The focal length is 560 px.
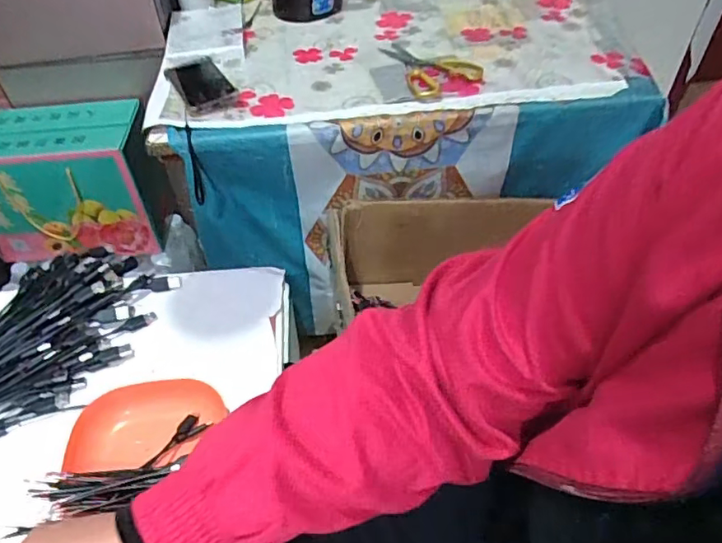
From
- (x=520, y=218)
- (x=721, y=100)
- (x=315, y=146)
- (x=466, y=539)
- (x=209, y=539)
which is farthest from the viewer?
(x=520, y=218)

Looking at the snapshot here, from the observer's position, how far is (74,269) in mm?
604

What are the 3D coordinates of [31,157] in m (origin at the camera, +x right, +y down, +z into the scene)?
(-0.541, -0.186, 0.888)

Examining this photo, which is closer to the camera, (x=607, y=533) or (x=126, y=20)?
(x=607, y=533)

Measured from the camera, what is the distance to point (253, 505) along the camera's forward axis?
0.321 meters

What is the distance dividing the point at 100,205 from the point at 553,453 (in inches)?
35.55

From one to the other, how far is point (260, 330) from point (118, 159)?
1.714ft

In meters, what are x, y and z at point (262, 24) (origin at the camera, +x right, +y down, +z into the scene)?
(-0.181, -0.441, 1.032)

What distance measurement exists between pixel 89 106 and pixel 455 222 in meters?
0.672

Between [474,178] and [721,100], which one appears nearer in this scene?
[721,100]

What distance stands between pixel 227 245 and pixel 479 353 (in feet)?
2.179

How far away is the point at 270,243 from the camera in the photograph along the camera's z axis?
0.936 meters

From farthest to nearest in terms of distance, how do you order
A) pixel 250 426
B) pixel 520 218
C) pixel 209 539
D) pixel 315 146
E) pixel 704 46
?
pixel 704 46
pixel 520 218
pixel 315 146
pixel 250 426
pixel 209 539

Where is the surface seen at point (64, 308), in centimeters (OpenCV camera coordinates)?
(-30.9, 3.8, 55.4)

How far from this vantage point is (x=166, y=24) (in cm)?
99.8

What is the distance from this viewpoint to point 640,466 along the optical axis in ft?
0.806

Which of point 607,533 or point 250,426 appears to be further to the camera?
point 250,426

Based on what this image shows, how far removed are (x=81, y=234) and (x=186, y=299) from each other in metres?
0.536

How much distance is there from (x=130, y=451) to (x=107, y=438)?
0.075 ft

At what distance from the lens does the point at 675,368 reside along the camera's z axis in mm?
237

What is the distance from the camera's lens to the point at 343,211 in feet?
2.865

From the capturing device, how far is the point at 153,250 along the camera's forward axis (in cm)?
105.1

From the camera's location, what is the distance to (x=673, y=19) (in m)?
1.395
